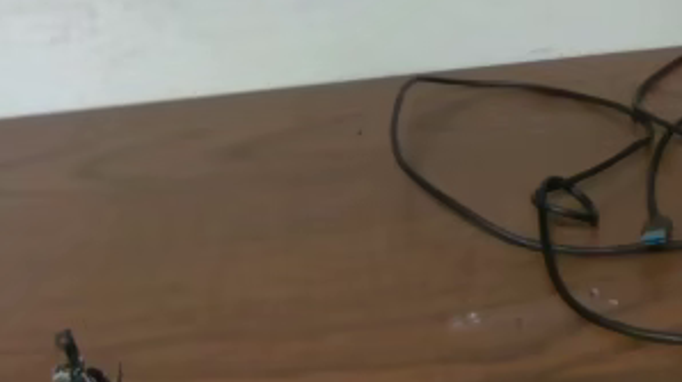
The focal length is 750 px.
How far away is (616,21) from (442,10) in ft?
0.47

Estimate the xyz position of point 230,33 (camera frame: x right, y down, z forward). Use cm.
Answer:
(-8.3, -12.3, 60.2)

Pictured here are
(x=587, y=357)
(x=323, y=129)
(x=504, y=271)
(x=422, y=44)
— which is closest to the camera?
(x=587, y=357)

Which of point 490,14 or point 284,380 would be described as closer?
point 284,380

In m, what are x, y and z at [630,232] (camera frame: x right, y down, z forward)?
(0.155, 0.022, 0.380)

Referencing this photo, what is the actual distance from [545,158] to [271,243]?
0.581ft

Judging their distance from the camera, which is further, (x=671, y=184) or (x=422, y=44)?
(x=422, y=44)

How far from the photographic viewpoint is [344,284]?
392 mm

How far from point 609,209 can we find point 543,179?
5.1 centimetres

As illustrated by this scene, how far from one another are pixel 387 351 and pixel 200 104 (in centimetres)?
33.8

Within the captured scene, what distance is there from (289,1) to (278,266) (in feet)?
0.82

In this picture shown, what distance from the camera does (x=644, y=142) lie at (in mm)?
453

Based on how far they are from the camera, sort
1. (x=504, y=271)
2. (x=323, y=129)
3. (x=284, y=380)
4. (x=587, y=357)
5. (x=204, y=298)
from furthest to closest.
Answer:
(x=323, y=129) → (x=204, y=298) → (x=504, y=271) → (x=284, y=380) → (x=587, y=357)

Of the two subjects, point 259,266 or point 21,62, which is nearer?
point 259,266

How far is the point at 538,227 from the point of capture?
1.317 feet

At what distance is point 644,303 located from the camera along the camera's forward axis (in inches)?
13.12

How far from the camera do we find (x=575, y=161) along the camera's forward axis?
452mm

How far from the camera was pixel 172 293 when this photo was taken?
417mm

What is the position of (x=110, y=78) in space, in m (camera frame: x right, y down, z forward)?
(-0.177, -0.089, 0.629)

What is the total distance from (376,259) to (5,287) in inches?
8.20

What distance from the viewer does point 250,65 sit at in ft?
2.02

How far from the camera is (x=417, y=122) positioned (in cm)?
53.1

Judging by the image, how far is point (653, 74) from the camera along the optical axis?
0.53 m
